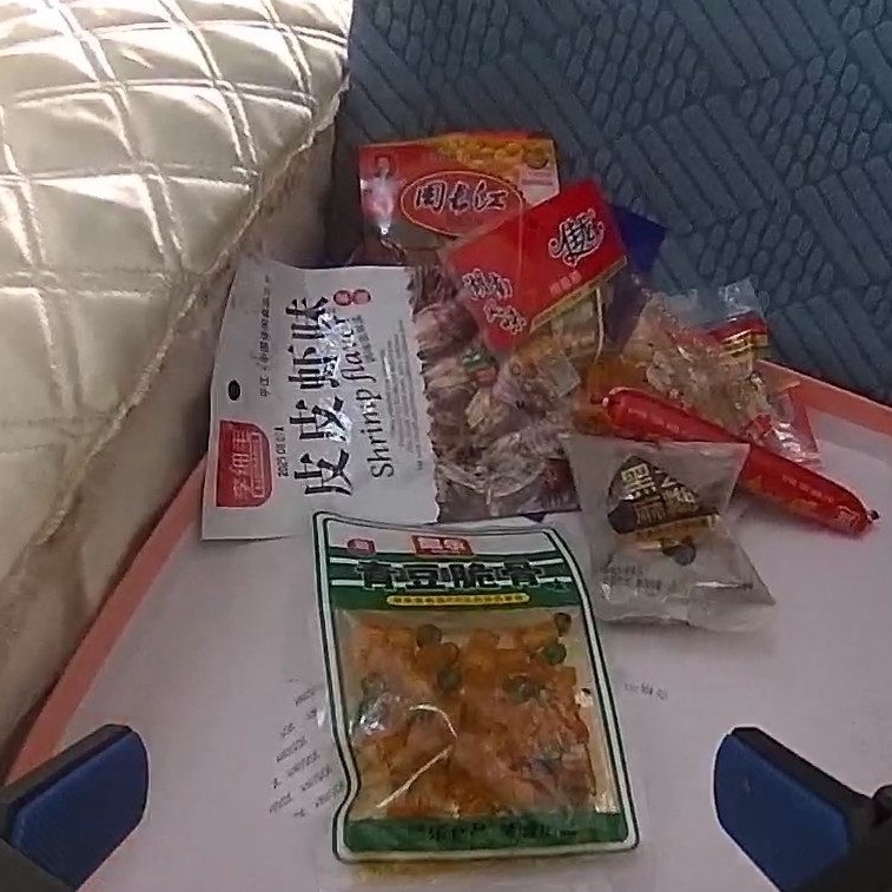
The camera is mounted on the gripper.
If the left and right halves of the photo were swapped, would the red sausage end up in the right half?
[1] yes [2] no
2
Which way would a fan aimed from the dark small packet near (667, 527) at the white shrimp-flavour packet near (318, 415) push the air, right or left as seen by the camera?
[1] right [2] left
2
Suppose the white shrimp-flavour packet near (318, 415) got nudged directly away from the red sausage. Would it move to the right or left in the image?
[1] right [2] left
2
